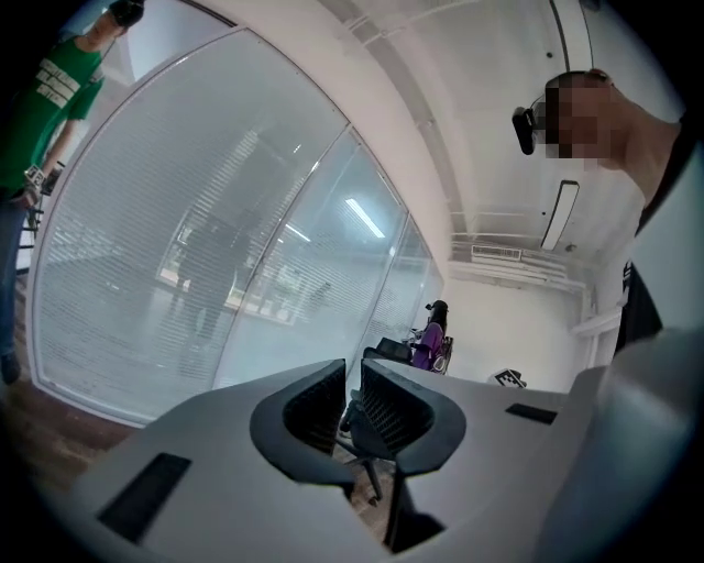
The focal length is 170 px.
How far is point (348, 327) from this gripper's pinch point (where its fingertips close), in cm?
115.4

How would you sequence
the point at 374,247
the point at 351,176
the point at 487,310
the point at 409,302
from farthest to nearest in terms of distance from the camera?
the point at 487,310, the point at 409,302, the point at 374,247, the point at 351,176

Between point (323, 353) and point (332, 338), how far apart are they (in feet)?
0.41

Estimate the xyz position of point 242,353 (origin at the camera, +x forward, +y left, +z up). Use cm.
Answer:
(72.3, 55.4, -37.7)

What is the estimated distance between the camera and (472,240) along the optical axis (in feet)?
8.70

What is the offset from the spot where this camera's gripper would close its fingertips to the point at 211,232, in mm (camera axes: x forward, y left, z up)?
(449, 586, 252)

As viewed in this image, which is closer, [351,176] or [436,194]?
[351,176]

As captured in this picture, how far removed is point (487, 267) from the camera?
7.845 ft

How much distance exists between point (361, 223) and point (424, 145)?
65.11 inches

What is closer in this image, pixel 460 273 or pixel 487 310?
pixel 487 310

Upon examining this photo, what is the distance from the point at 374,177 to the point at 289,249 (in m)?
0.88

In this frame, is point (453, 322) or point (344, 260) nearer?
point (344, 260)

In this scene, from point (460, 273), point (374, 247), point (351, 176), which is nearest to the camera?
point (351, 176)

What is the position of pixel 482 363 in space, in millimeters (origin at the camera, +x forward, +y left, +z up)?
(2234, -2257, -1434)

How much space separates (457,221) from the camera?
258.6cm

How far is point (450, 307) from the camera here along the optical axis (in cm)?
295.0

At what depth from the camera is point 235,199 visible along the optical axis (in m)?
0.60

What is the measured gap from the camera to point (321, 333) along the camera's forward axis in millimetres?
1055

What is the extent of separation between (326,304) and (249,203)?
70.4cm

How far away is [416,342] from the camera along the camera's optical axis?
1.64 metres

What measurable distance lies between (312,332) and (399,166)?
1608 mm

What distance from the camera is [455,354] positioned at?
8.299 ft

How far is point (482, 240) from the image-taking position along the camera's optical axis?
2.51m

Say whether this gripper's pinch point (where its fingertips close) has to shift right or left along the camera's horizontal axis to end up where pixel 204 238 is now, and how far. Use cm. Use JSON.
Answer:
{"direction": "left", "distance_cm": 61.1}

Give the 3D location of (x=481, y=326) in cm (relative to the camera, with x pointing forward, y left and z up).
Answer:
(251.1, -237.2, -83.8)

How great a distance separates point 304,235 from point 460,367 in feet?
10.48

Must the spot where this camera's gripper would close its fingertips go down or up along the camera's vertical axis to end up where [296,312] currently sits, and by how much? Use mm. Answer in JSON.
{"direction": "down", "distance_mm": 132}
